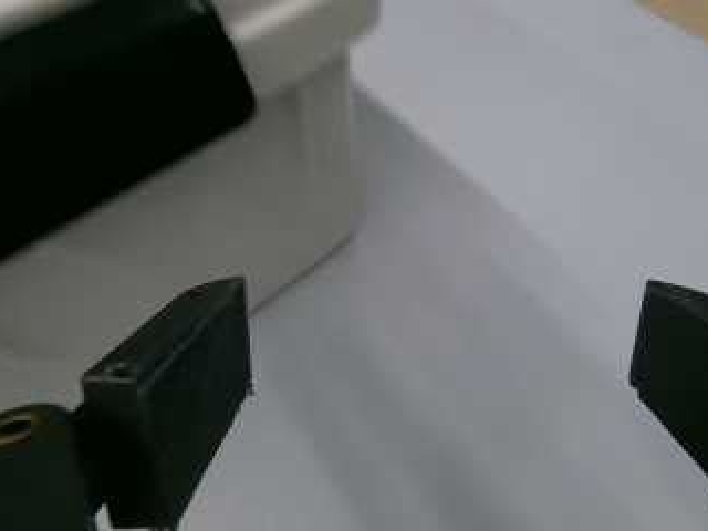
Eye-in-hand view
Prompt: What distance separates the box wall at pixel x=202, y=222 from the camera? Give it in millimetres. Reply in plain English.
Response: The camera's distance to the box wall at pixel x=202, y=222 comes out to 168 mm.

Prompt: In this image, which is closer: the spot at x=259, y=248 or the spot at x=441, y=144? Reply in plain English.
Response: Of the spot at x=259, y=248 and the spot at x=441, y=144, the camera is closer to the spot at x=259, y=248.

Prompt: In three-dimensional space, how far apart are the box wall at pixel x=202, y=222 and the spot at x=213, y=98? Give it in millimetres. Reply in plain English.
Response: distance from the box wall at pixel x=202, y=222 to the spot at x=213, y=98 is roughly 56 mm

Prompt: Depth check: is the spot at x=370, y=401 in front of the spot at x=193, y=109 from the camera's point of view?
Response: no

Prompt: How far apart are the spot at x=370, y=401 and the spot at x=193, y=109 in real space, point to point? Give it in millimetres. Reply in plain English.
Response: The segment joining the spot at x=370, y=401 and the spot at x=193, y=109 has a length of 135 mm.

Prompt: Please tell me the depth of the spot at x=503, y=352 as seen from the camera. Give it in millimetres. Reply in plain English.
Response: The camera sees the spot at x=503, y=352 at a depth of 208 mm.

